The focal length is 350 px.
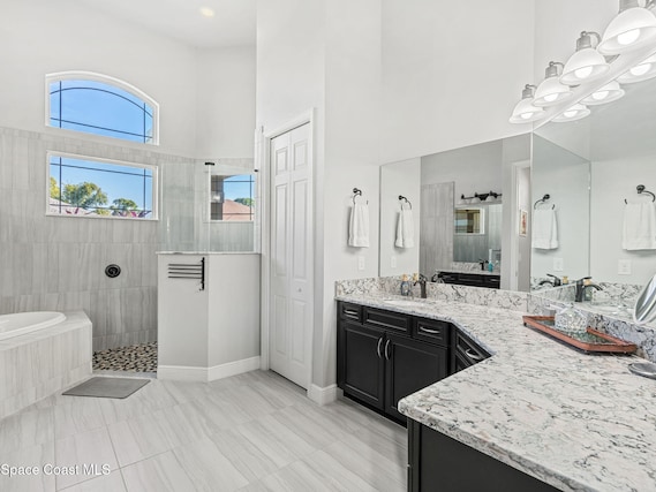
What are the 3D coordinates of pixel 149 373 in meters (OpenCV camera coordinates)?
(-1.91, 1.37, 3.71)

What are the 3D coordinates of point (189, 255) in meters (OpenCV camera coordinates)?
(-1.44, 0.10, 3.61)

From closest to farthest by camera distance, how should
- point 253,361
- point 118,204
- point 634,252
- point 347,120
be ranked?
point 634,252, point 347,120, point 253,361, point 118,204

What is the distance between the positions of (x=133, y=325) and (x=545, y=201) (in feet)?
16.4

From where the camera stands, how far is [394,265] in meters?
3.36

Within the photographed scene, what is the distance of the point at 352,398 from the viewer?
10.1 feet

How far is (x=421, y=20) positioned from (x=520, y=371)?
3081mm

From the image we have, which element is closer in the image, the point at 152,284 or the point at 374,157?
the point at 374,157

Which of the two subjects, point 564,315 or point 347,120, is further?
point 347,120

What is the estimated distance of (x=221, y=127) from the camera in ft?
17.2

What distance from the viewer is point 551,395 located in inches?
44.1

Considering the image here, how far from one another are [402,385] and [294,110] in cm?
262

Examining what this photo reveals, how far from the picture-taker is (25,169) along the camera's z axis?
400cm

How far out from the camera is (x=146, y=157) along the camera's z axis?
16.0 feet

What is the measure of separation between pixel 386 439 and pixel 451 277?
53.9 inches

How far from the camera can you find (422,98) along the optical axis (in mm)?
3142

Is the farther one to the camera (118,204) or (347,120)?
(118,204)

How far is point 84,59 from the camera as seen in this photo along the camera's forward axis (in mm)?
4368

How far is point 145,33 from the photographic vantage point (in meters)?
4.79

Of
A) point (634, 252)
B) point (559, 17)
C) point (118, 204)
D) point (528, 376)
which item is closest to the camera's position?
point (528, 376)

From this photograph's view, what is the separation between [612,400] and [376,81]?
3112 millimetres

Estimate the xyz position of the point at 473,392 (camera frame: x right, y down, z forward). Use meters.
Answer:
(0.47, 0.47, 1.13)

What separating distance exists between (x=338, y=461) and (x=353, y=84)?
119 inches
